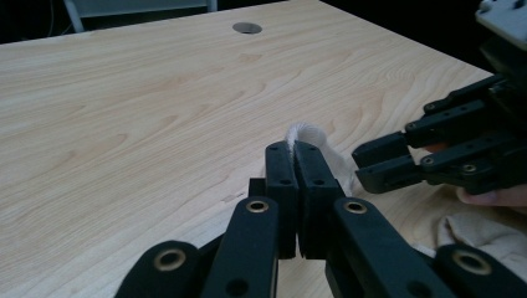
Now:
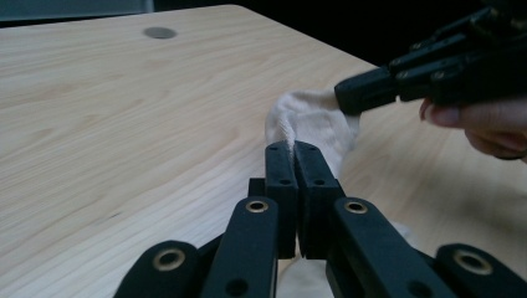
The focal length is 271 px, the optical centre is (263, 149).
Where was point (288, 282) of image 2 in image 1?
hidden
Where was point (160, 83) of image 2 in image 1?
[257, 77]
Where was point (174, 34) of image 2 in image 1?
[260, 29]
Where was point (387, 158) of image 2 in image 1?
hidden
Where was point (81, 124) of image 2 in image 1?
[198, 112]
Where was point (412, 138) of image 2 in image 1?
hidden
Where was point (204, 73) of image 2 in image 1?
[294, 68]
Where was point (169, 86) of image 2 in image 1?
[265, 79]
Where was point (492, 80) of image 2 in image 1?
out of view
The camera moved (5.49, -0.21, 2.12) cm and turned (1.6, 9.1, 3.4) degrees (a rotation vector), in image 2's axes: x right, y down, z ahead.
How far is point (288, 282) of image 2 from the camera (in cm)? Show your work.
Match in image 1: hidden, so can't triangulate
Depth: about 17.4 cm
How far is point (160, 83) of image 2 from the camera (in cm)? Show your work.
Match in image 1: (257, 77)
Lens distortion: small
Corrected for the turn = (257, 77) rotated by (-1.6, -9.1, -3.4) degrees = (210, 86)
Parallax in x = 210 - 160 = 50 px
Pixels from centre = 210 - 263 = -53 px
Depth = (focal length * move right - pixels from centre * move ahead) / parallax = (271 * 5.49 - (-53) * 2.12) / 50 = (1487.79 - (-112.36)) / 50 = 1600.15 / 50 = 32.0 cm
